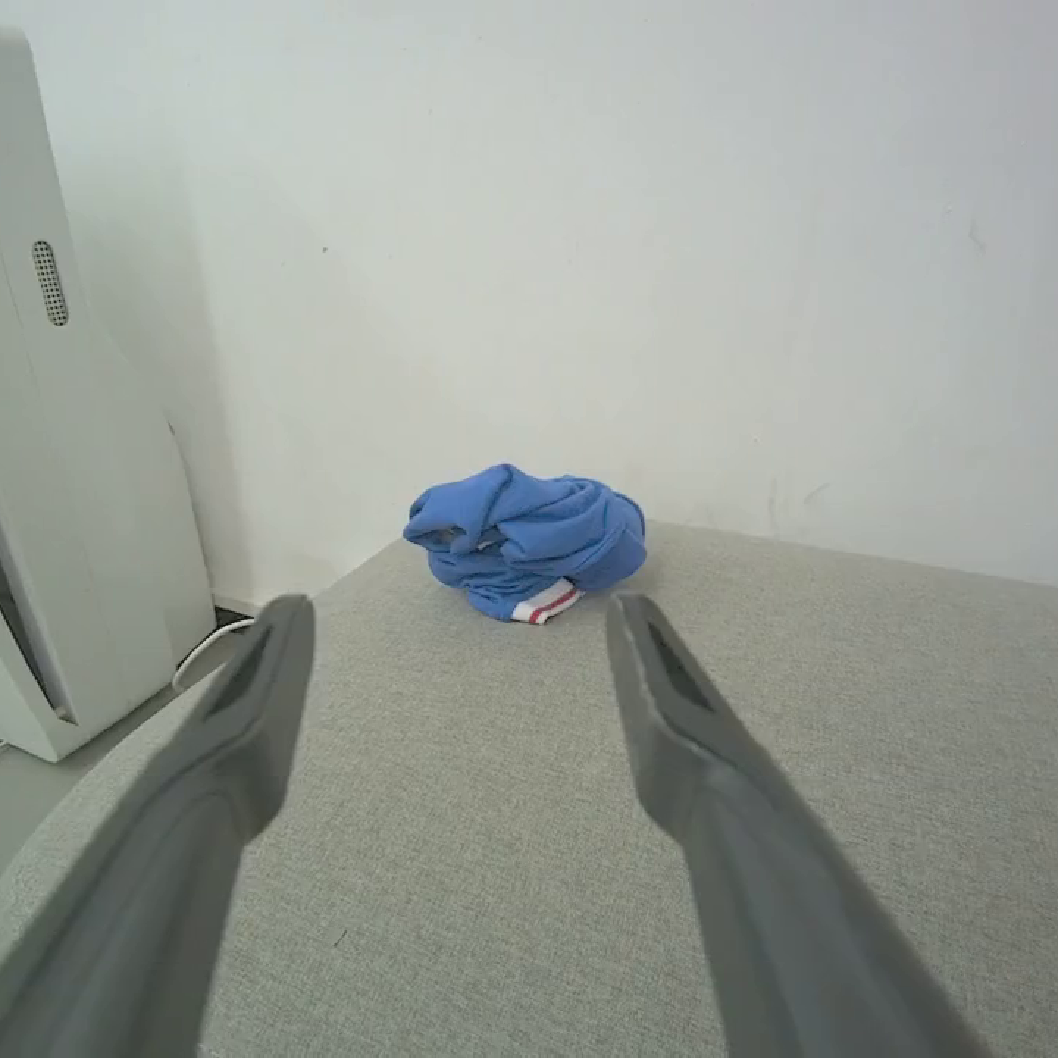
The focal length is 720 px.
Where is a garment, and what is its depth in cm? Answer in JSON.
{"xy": [531, 538], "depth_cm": 40.8}
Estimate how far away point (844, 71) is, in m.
0.561
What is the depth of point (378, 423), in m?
0.905
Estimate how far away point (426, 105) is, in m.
0.717
